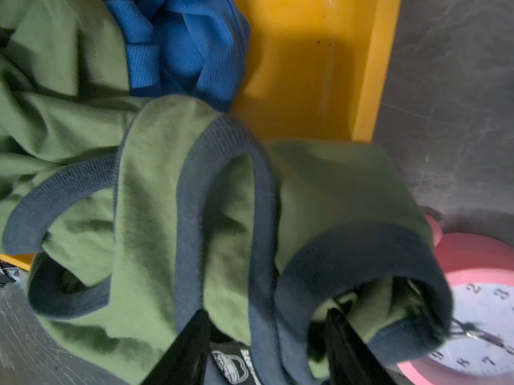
Operator: What is the remaining forward travel for the fingers to reach the yellow basket at <311, 90>?
Robot: approx. 10.8 cm
Operator: In the gripper's own coordinates, how far up or down is the yellow basket at <311, 90> from its approach axis?
Robot: 7.9 cm up
Operator: Do I correct left or right to get aligned with the yellow basket at <311, 90>?
Robot: right
